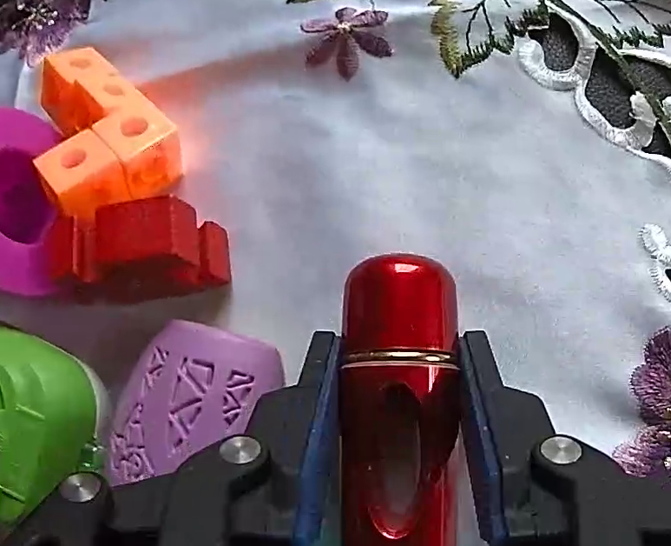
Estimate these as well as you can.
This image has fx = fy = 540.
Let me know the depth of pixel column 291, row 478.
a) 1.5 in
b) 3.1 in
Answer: b
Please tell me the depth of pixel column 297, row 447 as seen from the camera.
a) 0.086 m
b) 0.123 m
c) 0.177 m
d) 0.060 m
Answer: a
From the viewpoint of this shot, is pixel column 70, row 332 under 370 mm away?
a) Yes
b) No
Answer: a
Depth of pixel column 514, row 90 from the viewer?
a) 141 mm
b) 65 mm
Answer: a
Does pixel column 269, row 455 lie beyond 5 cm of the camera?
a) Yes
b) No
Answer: a
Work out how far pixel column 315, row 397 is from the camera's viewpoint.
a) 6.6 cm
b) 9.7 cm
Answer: b
